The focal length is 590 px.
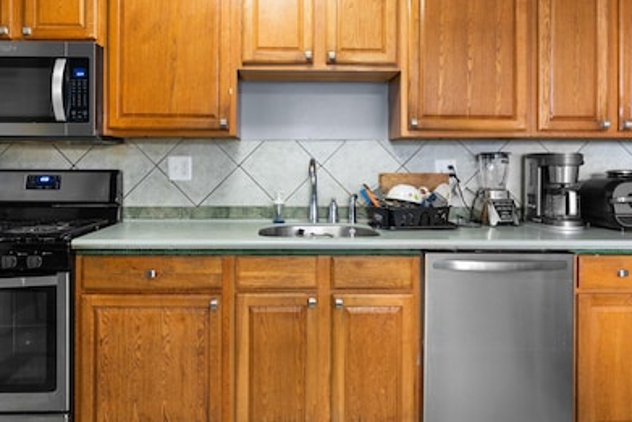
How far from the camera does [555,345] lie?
2495 mm

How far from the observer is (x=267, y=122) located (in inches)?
120

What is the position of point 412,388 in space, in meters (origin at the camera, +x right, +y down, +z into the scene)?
(0.39, 0.72, 2.51)

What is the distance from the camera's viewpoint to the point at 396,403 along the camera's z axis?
99.0 inches

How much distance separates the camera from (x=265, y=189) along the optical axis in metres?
3.08

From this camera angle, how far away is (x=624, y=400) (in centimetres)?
256

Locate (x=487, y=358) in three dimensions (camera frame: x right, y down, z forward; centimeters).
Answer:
(69, 59, 248)

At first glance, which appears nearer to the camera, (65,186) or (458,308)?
(458,308)

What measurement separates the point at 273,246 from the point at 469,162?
4.17 ft

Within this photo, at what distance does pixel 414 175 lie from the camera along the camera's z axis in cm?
310

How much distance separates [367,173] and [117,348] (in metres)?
1.48

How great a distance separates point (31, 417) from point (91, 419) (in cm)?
23

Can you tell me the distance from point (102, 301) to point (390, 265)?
1.19 m

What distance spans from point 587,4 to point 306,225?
67.2 inches

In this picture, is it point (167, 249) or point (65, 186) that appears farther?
point (65, 186)

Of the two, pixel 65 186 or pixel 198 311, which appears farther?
pixel 65 186

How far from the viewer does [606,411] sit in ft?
8.40

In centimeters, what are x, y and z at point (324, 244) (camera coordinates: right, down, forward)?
(3, 13, 243)

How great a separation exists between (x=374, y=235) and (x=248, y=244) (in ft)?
1.93

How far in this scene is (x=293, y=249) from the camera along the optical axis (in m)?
2.44

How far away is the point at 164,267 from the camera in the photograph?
2426 millimetres
